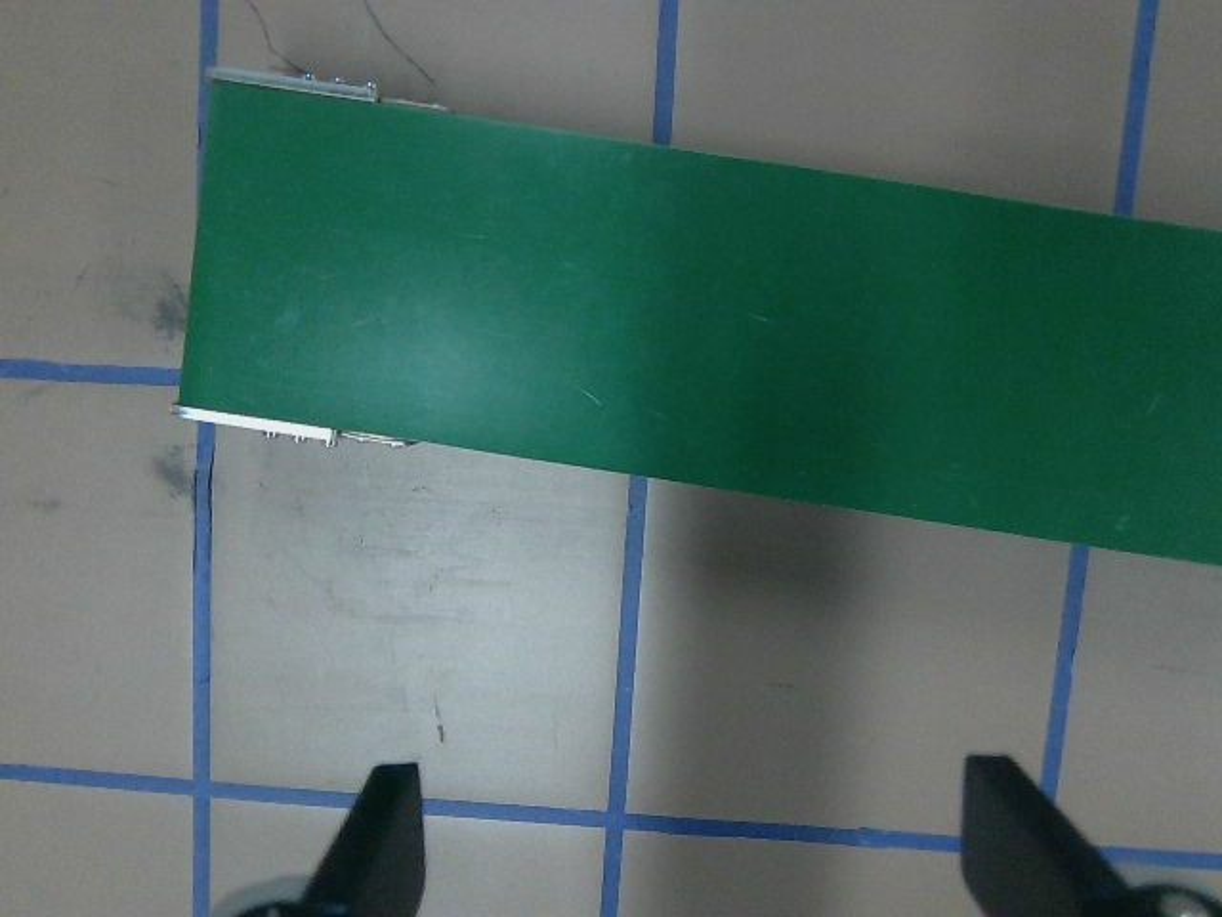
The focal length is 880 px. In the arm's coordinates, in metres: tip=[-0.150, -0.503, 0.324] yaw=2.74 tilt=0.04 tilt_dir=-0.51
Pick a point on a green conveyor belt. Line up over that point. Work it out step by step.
Green conveyor belt: pixel (791, 333)
Going straight down, the gripper lands at: (664, 506)
Error right in the picture ≈ 0.058 m
Error up in the picture ≈ 0.090 m
Picture right, in the arm's axes = (cos(yaw), sin(yaw)) = (cos(2.74), sin(2.74)) = (-0.920, 0.391)
Picture up, in the arm's axes = (-sin(yaw), cos(yaw)) = (-0.391, -0.920)
Move = error right · picture right + error up · picture up = 0.058 · (-0.920, 0.391) + 0.090 · (-0.391, -0.920) = (-0.089, -0.060) m
Goal = tip + move = (-0.150, -0.503) + (-0.089, -0.060) = (-0.239, -0.563) m
Distance to move = √((-0.089)² + (-0.060)²) = 0.107 m
Lined up to begin with (within 0.02 m)? 0.107 ≥ 0.02, so no
